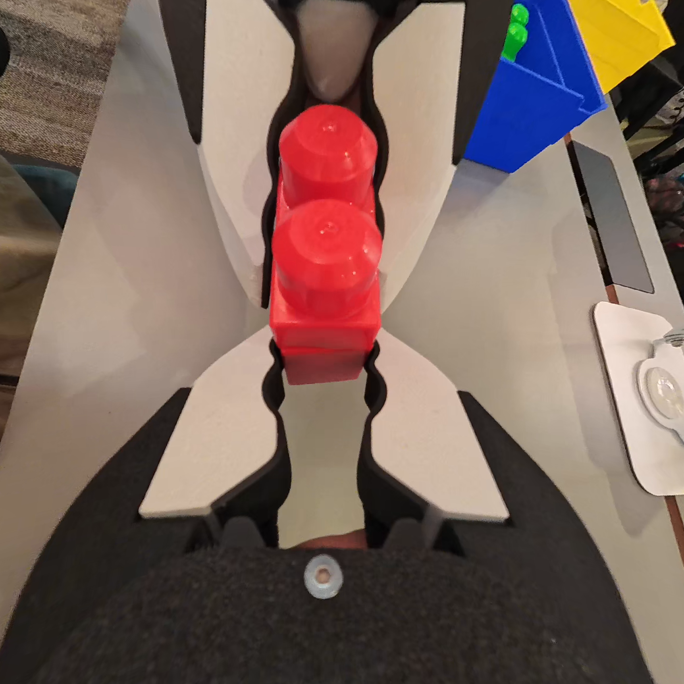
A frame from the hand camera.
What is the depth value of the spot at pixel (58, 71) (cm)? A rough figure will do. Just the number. 100
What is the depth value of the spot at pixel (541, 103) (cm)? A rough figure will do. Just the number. 34
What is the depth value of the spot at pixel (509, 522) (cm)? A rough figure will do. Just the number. 6
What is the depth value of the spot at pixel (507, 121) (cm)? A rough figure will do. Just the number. 36
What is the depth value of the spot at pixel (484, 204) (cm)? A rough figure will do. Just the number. 40
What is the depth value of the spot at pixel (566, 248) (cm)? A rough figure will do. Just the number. 44
